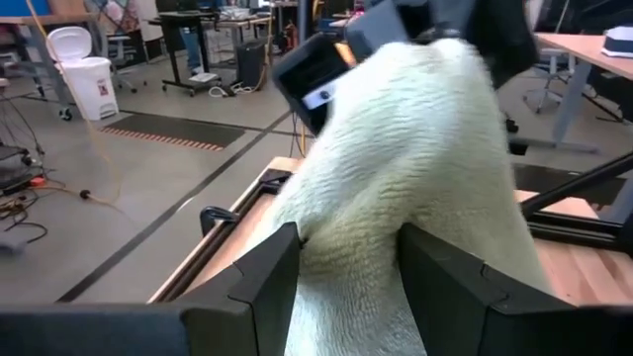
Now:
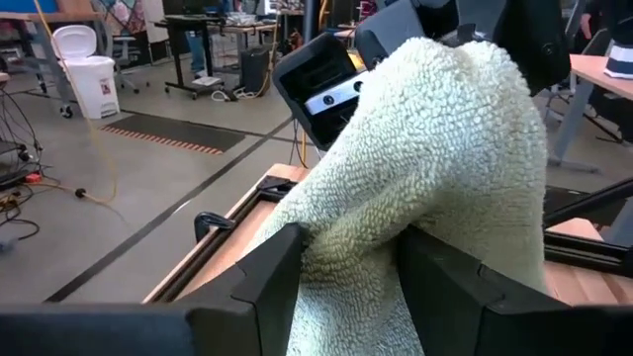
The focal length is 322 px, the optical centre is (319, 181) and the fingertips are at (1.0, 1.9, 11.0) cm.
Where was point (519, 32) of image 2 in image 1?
[486, 28]
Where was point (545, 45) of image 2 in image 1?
[512, 37]
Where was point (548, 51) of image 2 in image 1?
[516, 42]
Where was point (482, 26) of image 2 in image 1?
[455, 23]
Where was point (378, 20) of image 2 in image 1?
[365, 20]
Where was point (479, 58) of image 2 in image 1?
[449, 53]
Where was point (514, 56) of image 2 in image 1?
[483, 49]
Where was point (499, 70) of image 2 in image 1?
[467, 63]
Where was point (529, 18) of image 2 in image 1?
[495, 17]
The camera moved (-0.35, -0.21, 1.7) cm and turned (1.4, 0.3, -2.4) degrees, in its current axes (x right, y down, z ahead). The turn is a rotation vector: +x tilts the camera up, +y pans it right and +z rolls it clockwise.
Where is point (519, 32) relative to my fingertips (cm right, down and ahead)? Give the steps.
In image 1: (486, 28)
Lens distortion: small
Corrected for the turn = (486, 28) rotated by (-1.4, -0.3, 2.4) degrees = (488, 45)
Disparity in x = 488 - 519 = -31 px
Pixels from centre = 488 - 319 = 169 px
Depth = (focal length · move right - pixels from centre · move ahead) / disparity = (322 · (-0.35) - 169 · 1.7) / (-31) = (-112.7 - 287.3) / (-31) = -400 / (-31) = 12.9 cm
Right of the camera ≈ 8.2 cm
Down from the camera ≈ -6.1 cm
From the fingertips = (right, down, depth) - fingertips = (8.2, -6.1, 12.9) - (1.0, 1.9, 11.0) = (7.2, -8.0, 1.9) cm
Between the fingers? no
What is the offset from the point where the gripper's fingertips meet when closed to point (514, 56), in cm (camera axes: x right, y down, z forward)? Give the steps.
In image 1: (483, 49)
Lens distortion: small
Corrected for the turn = (483, 49) rotated by (-1.4, -0.3, 2.4) degrees = (485, 65)
Disparity in x = 485 - 514 = -29 px
Pixels from centre = 485 - 319 = 166 px
Depth = (focal length · move right - pixels from centre · move ahead) / disparity = (322 · (-0.35) - 166 · 1.7) / (-29) = (-112.7 - 282.2) / (-29) = -394.9 / (-29) = 13.6 cm
Right of the camera ≈ 8.4 cm
Down from the camera ≈ -5.3 cm
From the fingertips = (right, down, depth) - fingertips = (8.4, -5.3, 13.6) - (1.0, 1.9, 11.0) = (7.4, -7.2, 2.6) cm
Between the fingers? no
